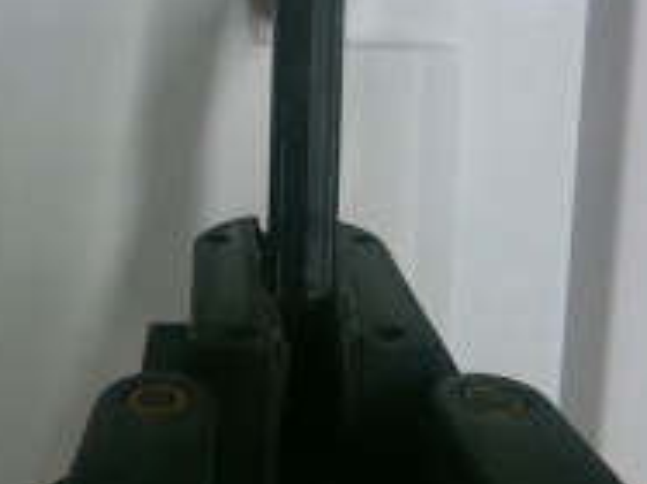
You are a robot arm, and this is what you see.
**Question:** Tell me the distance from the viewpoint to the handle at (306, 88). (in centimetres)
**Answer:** 9

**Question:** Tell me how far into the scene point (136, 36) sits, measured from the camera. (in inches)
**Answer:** 7

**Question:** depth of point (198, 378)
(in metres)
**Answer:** 0.08

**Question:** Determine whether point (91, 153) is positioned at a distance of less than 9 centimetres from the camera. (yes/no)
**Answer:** No

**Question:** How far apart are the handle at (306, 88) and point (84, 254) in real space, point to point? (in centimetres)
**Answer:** 11

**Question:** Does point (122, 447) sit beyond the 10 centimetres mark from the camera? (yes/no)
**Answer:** No

